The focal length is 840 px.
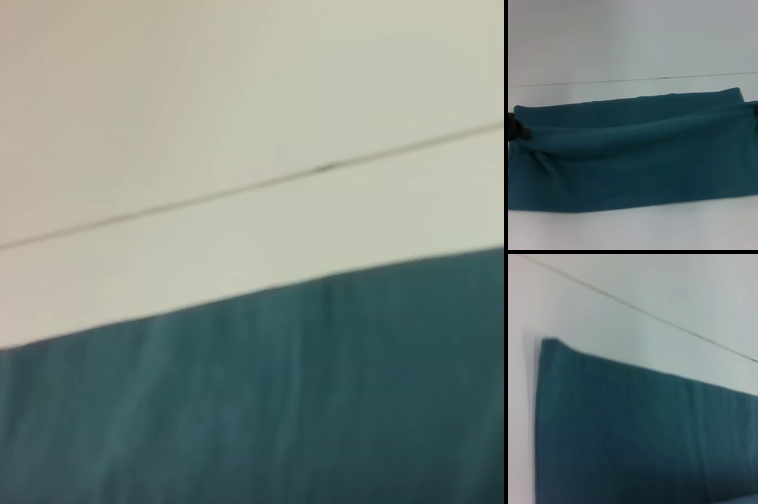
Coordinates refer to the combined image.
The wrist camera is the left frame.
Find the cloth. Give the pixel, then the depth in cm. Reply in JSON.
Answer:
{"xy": [334, 422], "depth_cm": 34.1}

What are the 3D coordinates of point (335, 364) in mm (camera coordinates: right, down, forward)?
(35, 48, 355)

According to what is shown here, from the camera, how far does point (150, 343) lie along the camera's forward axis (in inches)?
16.68

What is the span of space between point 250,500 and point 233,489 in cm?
1.0

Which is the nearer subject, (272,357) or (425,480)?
(425,480)

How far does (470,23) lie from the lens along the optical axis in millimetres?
407

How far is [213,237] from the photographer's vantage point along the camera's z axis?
17.21 inches

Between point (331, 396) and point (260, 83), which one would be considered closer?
point (331, 396)

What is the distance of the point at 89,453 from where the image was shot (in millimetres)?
410

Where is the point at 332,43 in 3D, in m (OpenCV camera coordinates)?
(0.044, -0.114, 0.458)

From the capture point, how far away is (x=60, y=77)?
602mm

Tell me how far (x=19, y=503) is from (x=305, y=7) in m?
0.305

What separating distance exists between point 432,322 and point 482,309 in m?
0.021

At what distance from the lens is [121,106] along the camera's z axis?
1.783 ft

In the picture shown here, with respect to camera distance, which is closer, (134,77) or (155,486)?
(155,486)

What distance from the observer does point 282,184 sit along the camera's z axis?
1.402 ft

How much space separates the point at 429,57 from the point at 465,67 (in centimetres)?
2.3

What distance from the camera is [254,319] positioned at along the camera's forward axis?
1.288 ft
